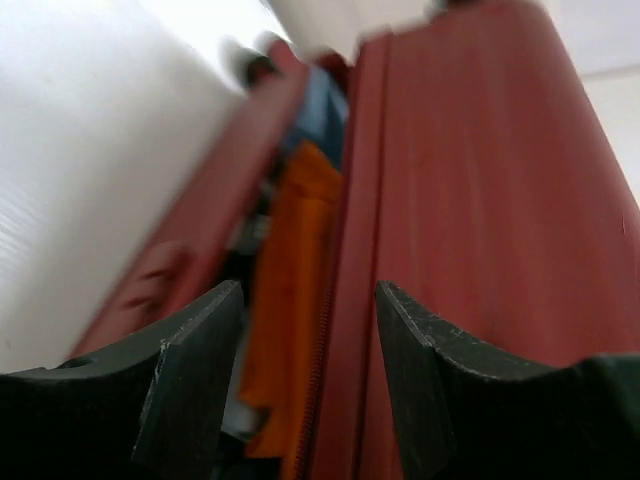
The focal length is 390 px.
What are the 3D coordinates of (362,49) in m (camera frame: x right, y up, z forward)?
(0.028, 0.139, 0.276)

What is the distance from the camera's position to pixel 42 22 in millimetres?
257

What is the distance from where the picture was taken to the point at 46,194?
246mm

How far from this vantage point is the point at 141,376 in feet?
0.23

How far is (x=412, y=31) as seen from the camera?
0.884 ft

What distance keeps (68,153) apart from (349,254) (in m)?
0.21

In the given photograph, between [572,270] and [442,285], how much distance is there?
0.167ft

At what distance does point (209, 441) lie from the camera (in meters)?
0.11

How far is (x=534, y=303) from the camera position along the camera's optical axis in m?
0.15

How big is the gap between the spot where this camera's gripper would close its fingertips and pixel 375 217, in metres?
0.07

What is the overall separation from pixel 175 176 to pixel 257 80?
147 millimetres

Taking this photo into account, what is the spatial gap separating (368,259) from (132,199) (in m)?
0.20

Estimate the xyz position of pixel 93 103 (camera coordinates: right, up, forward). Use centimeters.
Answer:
(-16.5, 10.2, 27.8)

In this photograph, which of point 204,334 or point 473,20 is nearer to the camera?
point 204,334

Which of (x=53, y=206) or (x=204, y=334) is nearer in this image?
(x=204, y=334)

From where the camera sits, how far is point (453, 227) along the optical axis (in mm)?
184

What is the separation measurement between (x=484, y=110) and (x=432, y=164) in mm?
44

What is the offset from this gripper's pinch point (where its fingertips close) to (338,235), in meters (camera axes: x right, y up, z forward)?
(0.014, 0.021, 0.053)

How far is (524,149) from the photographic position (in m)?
0.19

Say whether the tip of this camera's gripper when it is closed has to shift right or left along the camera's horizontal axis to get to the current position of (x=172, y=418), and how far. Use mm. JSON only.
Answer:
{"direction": "left", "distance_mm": 27}

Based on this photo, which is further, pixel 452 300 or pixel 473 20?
pixel 473 20

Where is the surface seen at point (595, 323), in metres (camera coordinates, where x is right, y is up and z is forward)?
(0.100, -0.029, 0.142)

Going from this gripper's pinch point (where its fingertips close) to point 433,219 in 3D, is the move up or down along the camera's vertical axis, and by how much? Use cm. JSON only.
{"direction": "up", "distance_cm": 2.9}

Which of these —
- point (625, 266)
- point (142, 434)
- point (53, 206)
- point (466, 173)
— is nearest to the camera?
point (142, 434)

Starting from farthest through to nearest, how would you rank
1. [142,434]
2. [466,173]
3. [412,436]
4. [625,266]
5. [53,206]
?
[53,206], [466,173], [625,266], [412,436], [142,434]

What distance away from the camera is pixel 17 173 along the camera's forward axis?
234 millimetres

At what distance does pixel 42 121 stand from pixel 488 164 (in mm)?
272
